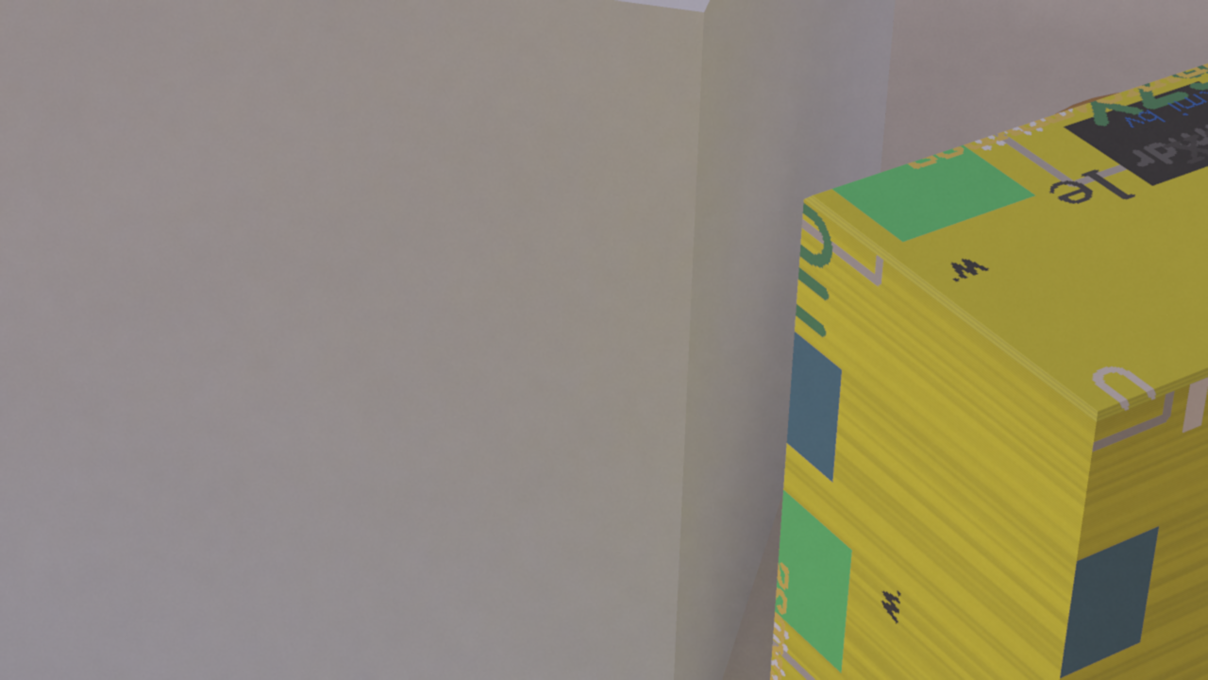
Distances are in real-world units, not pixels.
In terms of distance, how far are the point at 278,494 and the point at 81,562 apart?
0.189 feet

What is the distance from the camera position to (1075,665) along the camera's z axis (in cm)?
37.2

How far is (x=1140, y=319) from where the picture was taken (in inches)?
14.39

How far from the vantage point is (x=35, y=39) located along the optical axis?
0.597 m

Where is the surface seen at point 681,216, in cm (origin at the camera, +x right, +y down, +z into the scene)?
(1.6, -2.5, 58.3)

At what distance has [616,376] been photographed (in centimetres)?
60.8

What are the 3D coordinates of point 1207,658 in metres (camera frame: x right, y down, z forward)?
(0.080, 0.042, 0.389)

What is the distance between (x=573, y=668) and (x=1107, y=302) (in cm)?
30.6

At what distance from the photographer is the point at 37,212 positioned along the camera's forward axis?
62.2cm

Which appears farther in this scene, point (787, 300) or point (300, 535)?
point (787, 300)

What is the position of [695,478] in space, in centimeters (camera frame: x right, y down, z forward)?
(2.0, 3.0, 63.6)

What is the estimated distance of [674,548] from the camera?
2.067 feet

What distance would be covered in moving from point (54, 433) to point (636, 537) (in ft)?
0.441

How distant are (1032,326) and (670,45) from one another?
8.26 inches

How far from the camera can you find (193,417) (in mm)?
643

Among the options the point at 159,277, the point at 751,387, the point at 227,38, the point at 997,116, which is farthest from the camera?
the point at 997,116

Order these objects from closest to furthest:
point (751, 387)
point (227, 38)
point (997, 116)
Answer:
point (227, 38) < point (751, 387) < point (997, 116)

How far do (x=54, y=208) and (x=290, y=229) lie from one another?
0.053 metres

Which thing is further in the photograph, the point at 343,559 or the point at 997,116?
the point at 997,116

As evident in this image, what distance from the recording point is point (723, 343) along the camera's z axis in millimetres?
646

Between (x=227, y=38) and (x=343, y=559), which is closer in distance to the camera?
(x=227, y=38)

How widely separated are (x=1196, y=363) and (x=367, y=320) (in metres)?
0.286

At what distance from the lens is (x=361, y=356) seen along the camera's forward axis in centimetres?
62.2
